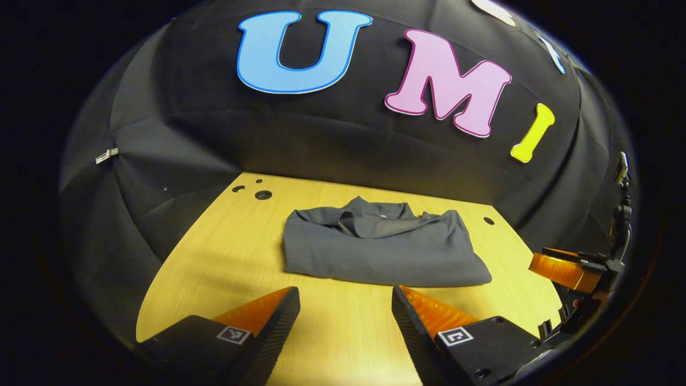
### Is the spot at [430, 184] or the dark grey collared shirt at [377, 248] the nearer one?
The dark grey collared shirt at [377, 248]

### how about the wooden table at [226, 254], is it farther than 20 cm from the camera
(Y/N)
Y

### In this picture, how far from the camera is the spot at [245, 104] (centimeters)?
Roughly 43.5 cm

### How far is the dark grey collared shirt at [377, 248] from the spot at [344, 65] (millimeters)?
Roughly 487 mm

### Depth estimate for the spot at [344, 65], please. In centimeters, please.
Roughly 36.7 cm

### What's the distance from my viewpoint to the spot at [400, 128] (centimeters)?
Roughly 48.7 cm

